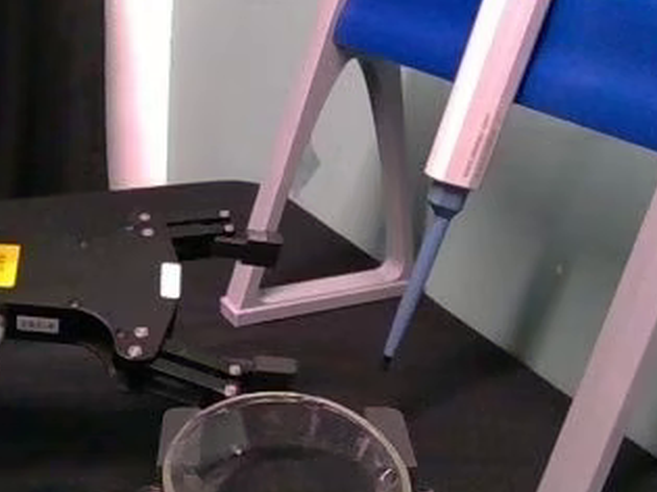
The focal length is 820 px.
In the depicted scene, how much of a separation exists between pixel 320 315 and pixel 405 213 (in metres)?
0.105

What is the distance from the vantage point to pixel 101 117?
1.059 m

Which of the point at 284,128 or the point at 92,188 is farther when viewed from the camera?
the point at 92,188

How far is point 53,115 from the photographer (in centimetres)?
102.9

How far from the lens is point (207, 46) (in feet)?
3.202

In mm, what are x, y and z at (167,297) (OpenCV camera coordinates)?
(-70, 22, 354)

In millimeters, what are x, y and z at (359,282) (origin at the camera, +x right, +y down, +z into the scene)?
(23, 27, 649)

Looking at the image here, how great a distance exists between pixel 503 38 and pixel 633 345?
0.148 meters

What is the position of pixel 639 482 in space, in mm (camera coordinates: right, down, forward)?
(169, 129, 480)

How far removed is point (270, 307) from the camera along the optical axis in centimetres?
59.3

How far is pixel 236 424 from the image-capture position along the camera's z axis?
0.521ft

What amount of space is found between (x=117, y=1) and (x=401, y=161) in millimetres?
574

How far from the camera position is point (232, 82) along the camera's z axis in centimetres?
93.2

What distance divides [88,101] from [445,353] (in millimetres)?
655

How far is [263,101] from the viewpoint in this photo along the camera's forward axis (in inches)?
34.34

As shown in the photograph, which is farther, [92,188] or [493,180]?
[92,188]

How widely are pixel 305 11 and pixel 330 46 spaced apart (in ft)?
0.843

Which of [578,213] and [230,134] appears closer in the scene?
[578,213]

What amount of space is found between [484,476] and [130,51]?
0.778 metres

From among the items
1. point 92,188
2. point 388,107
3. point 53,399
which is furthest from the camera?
point 92,188

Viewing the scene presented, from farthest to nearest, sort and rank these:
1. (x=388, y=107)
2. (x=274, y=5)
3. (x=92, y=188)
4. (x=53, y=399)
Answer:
(x=92, y=188)
(x=274, y=5)
(x=388, y=107)
(x=53, y=399)

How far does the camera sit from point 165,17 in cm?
105.4

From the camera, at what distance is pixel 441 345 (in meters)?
0.597
